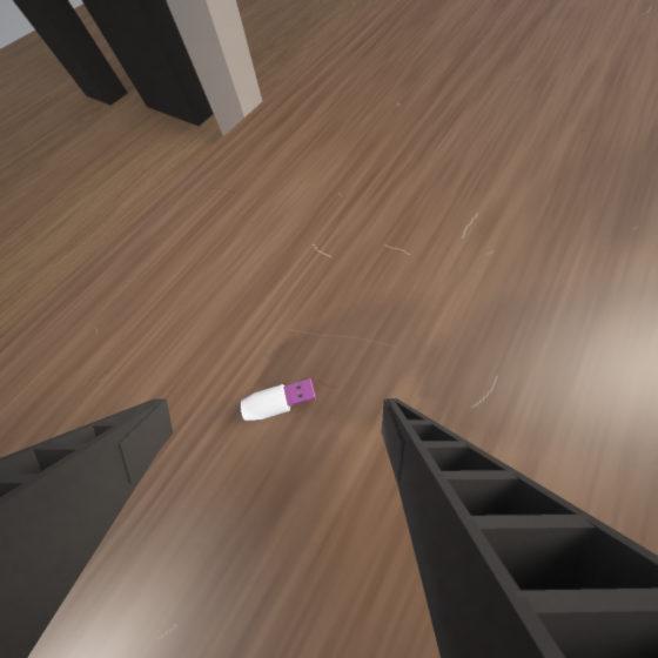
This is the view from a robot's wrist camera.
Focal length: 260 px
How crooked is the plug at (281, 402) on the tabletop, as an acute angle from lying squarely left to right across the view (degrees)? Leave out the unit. 16
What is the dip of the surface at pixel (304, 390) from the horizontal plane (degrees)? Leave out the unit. 1
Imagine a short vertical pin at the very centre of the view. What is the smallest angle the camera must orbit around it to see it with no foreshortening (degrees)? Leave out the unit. 67
